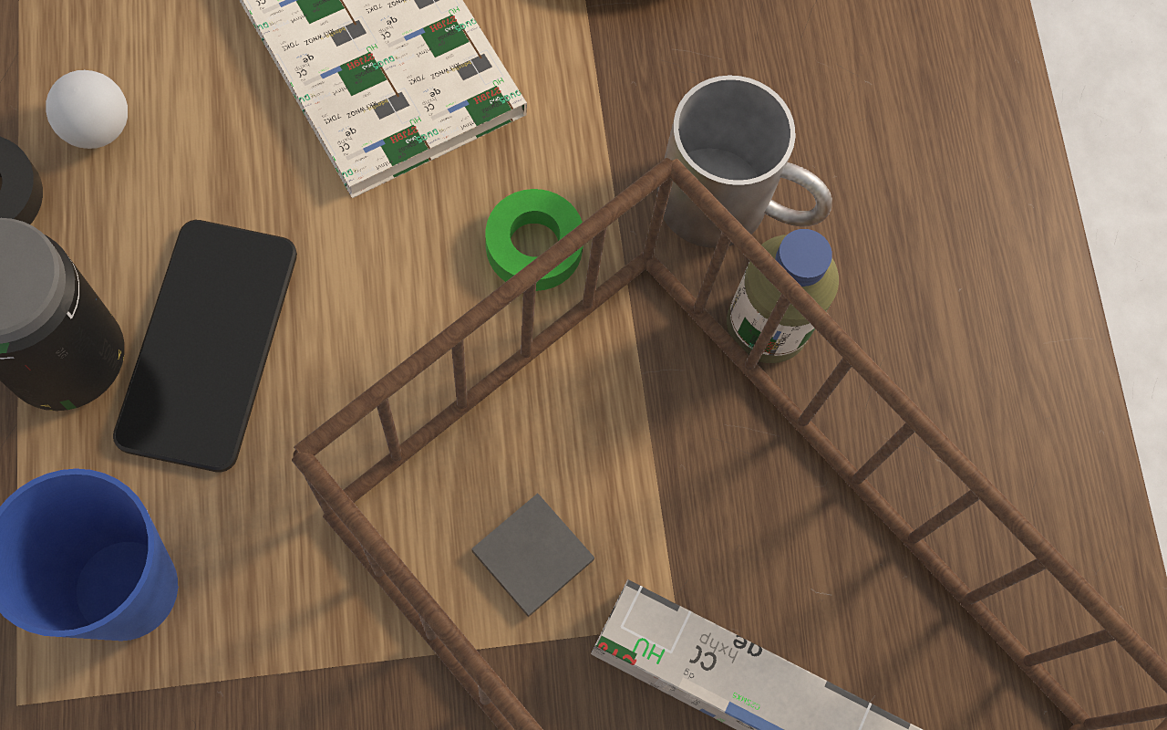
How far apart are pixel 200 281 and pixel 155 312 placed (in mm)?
33

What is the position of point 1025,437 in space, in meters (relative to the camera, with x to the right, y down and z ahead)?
(0.279, 0.046, 0.861)

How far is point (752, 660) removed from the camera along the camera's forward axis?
2.511 ft

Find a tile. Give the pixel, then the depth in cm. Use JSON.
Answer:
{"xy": [532, 555], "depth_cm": 80.8}

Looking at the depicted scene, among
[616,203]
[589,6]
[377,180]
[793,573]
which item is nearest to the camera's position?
[616,203]

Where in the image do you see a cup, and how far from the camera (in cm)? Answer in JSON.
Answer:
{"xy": [83, 559], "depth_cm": 79.1}

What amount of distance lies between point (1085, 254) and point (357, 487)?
1.638 feet

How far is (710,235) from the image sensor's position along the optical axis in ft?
2.864

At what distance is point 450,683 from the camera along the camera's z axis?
0.791m

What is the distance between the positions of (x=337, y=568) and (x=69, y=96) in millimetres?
337

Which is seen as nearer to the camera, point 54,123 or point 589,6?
point 54,123

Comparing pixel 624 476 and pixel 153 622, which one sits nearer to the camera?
pixel 153 622

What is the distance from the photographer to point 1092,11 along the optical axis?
197.8 centimetres

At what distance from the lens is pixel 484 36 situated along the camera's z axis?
0.912m

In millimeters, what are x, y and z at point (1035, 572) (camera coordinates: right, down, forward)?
(237, 109, 713)

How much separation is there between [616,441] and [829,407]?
0.137 meters

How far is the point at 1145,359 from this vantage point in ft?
5.923

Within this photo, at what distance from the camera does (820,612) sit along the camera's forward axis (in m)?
0.817

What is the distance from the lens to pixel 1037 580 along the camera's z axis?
2.727 ft
